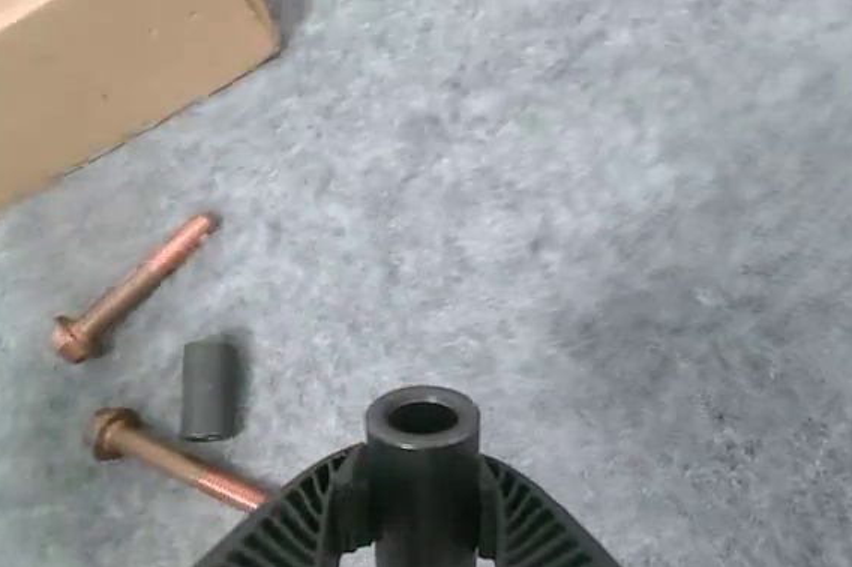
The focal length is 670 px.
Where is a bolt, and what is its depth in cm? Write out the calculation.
Position in the image: (77, 336)
Edge pixels: (55, 351), (200, 244)
Apparent size = √((200 - 55)² + (351 - 244)²) = 180 px
Actual size ≈ 6.5 cm
Depth = focal length · actual size / apparent size = 670 · 6.5 / 180 = 24.2 cm
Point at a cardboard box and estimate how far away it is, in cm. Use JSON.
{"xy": [69, 74], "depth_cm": 24.7}
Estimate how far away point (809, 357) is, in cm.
20.8
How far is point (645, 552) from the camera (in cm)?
20.5
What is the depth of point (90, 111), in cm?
26.6
